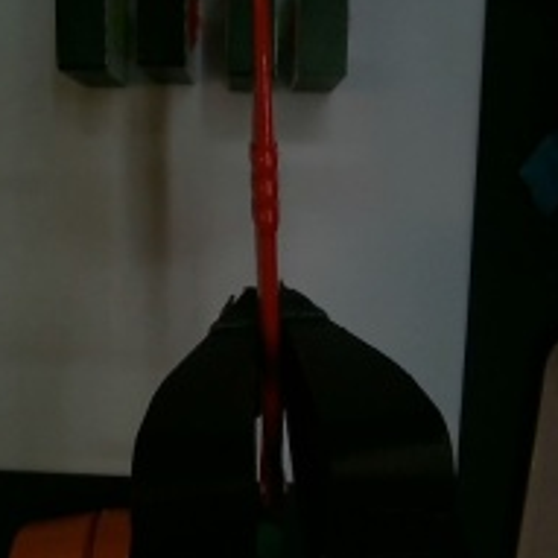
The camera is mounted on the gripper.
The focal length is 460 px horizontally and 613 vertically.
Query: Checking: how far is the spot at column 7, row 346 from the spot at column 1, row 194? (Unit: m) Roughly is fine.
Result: Approx. 0.06 metres.
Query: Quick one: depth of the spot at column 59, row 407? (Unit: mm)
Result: Approx. 243 millimetres.
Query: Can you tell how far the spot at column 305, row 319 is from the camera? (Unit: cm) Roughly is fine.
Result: Approx. 11 centimetres.
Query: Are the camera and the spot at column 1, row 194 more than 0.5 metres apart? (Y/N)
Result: N.
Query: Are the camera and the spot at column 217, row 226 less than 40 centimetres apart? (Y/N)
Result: Y.
